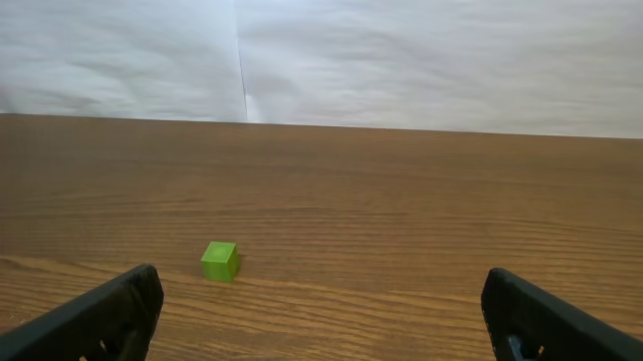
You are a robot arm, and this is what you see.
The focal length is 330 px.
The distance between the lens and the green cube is 304 millimeters.
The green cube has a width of 35 millimeters.
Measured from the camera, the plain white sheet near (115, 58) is 629 millimeters away.
